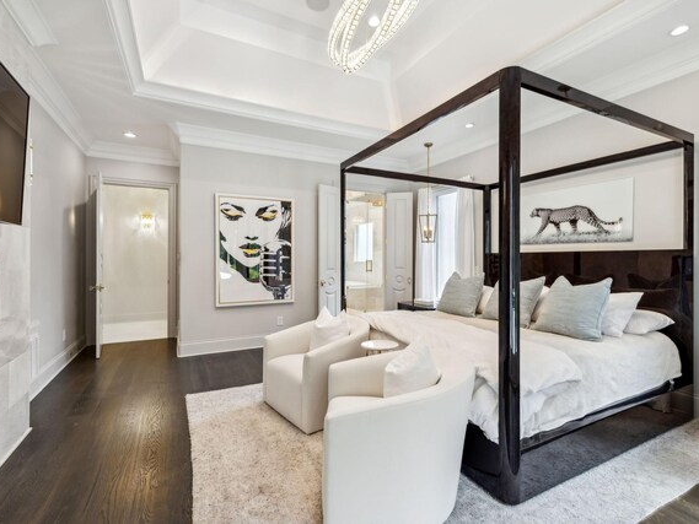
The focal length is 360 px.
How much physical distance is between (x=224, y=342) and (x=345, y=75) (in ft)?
11.7

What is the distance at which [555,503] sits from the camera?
174cm

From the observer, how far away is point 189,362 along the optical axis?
13.6 feet

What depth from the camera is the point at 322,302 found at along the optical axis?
507cm

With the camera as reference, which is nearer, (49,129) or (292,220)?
(49,129)

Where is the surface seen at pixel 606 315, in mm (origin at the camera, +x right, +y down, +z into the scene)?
(1905, 400, 2600)

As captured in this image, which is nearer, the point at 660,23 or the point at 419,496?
the point at 419,496

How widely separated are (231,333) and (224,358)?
44 cm

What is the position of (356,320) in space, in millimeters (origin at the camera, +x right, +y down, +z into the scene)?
(66, 502, 3036)

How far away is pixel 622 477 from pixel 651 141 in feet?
8.55

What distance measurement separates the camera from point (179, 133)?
427cm

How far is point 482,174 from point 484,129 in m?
0.53

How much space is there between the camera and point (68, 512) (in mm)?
1734

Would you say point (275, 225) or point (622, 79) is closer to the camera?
point (622, 79)

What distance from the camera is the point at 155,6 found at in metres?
2.98

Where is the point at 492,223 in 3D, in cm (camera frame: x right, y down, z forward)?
(171, -46, 422)

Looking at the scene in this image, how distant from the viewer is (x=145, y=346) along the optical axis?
4954 mm

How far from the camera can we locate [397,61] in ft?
13.3

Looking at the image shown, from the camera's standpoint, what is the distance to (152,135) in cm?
458

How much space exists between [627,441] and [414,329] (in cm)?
148

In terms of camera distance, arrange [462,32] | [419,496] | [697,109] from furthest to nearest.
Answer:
[462,32], [697,109], [419,496]

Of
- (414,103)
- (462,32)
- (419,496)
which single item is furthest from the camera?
(414,103)

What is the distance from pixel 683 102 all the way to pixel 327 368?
3.41 metres
